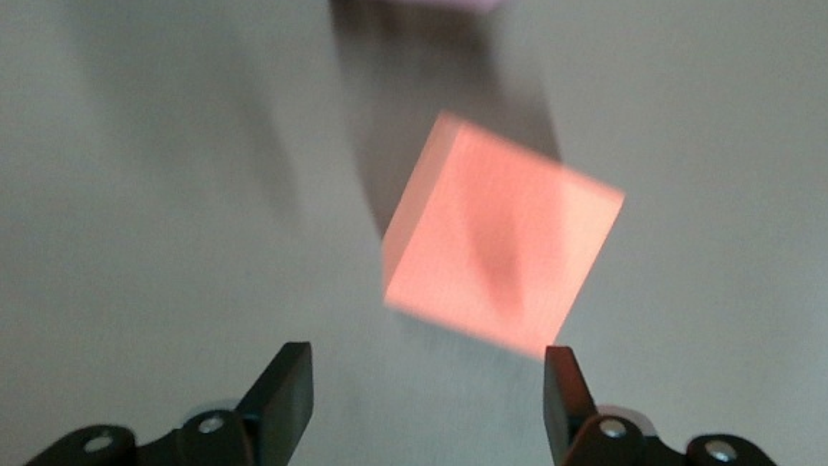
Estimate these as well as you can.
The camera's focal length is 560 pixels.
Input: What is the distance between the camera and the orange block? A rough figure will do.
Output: Roughly 18 centimetres.
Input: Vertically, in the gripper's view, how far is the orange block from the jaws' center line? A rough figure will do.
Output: 4 centimetres up.
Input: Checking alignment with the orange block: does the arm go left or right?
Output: Right.
